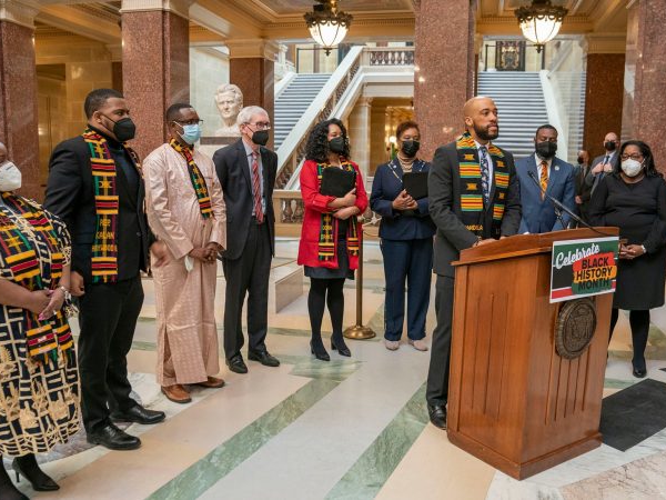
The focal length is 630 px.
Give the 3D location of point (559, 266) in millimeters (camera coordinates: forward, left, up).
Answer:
(2745, -998, -71)

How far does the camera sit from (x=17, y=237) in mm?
2601

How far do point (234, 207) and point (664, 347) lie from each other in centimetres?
370

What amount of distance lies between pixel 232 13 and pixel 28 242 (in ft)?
33.0

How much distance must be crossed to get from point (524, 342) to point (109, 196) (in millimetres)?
2097

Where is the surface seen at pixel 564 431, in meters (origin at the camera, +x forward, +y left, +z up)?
(3.07, -1.14, -0.89)

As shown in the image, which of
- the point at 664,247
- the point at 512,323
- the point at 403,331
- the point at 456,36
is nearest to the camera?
the point at 512,323

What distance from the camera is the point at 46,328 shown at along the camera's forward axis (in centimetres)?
268

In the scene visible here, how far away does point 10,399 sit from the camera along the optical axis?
2.60 metres

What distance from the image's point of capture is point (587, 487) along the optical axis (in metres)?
2.86

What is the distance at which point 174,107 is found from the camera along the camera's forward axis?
3880 millimetres

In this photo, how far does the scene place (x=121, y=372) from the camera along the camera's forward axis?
3570mm

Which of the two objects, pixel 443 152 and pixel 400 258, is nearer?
pixel 443 152

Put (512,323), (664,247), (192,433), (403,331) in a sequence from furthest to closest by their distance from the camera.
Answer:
1. (403,331)
2. (664,247)
3. (192,433)
4. (512,323)

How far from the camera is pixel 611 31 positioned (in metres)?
11.0

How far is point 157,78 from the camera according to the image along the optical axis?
27.8ft

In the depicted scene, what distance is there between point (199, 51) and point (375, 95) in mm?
5796

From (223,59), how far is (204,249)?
16.2 m

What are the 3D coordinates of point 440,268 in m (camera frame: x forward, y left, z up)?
(3.56, -0.61, -0.10)

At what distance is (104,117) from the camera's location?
318 centimetres

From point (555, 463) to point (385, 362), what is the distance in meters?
1.82

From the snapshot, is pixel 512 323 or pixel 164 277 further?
pixel 164 277

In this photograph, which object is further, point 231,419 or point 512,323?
point 231,419
